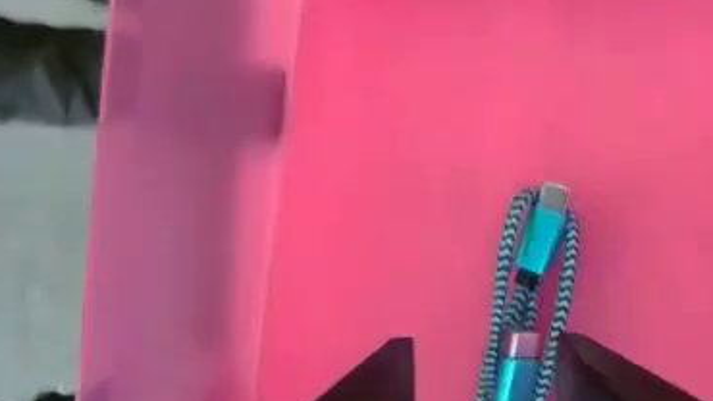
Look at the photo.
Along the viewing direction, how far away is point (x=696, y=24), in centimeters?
15.9
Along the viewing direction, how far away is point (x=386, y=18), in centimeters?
20.3
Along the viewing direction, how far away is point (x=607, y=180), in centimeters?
16.7
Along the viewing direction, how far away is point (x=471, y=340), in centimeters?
18.4
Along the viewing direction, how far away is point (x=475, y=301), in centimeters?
18.4
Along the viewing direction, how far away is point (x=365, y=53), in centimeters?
20.6
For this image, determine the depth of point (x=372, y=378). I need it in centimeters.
8.3
